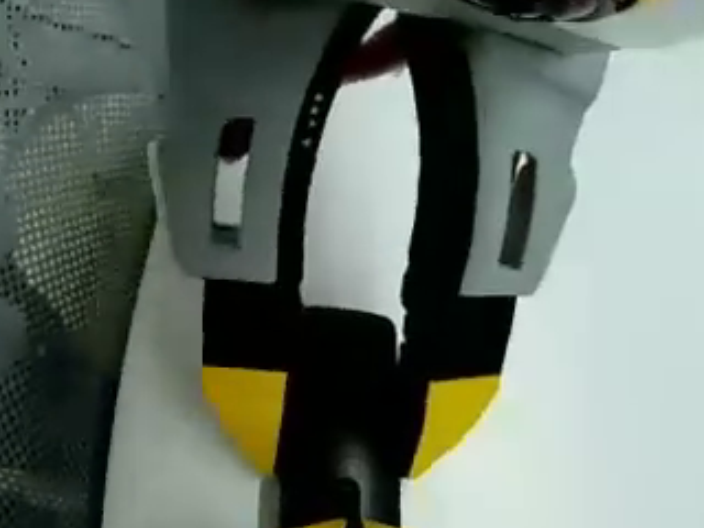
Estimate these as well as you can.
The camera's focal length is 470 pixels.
Operator: Say whether pixel column 647, row 436 is located less than 37cm from the camera that shot this.
Robot: Yes
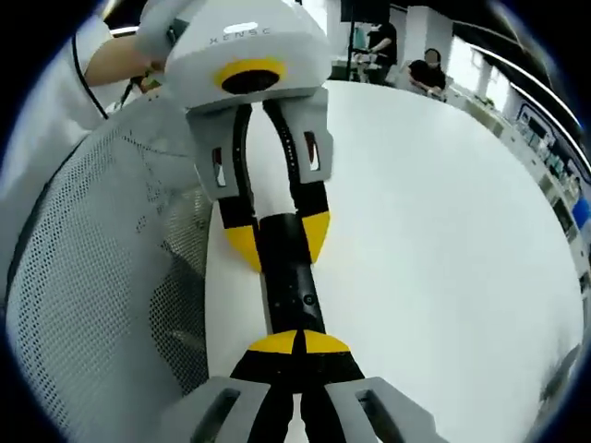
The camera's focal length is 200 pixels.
Operator: Say whether pixel column 427, row 377 is located less than 5cm from the camera that shot this.
Robot: No
